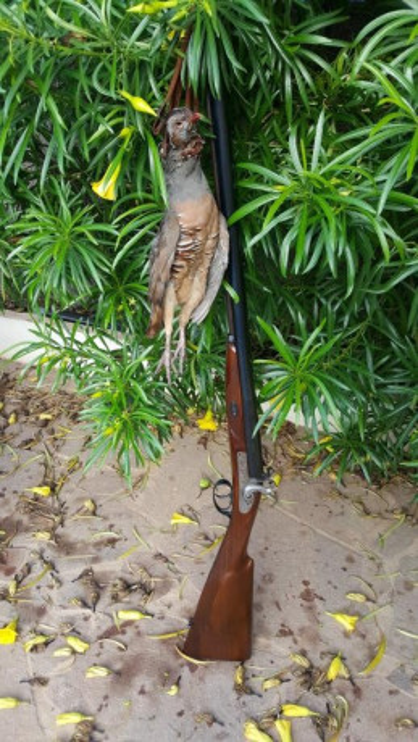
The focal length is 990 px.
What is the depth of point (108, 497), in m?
2.51
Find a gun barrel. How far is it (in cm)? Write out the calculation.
Pixel: (236, 284)
Edge pixels: (217, 100), (255, 478)
Size in the image = sqrt((255 - 217)**2 + (478 - 100)**2) = 380 px
True size ~ 65.8 cm
Depth = focal length * true size / size in the image = 990 * 65.8 / 380 = 171.4 cm
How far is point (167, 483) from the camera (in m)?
2.55
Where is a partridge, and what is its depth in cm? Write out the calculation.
Pixel: (186, 241)
Edge pixels: (170, 379), (189, 112)
Size in the image = sqrt((189 - 170)**2 + (379 - 112)**2) = 268 px
True size ~ 44.8 cm
Depth = focal length * true size / size in the image = 990 * 44.8 / 268 = 165.5 cm
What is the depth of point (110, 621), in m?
2.21
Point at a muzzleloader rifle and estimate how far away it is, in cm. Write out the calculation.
Pixel: (247, 457)
Edge pixels: (223, 104), (228, 655)
Size in the image = sqrt((228 - 223)**2 + (655 - 104)**2) = 551 px
True size ~ 108.7 cm
Depth = focal length * true size / size in the image = 990 * 108.7 / 551 = 195.3 cm
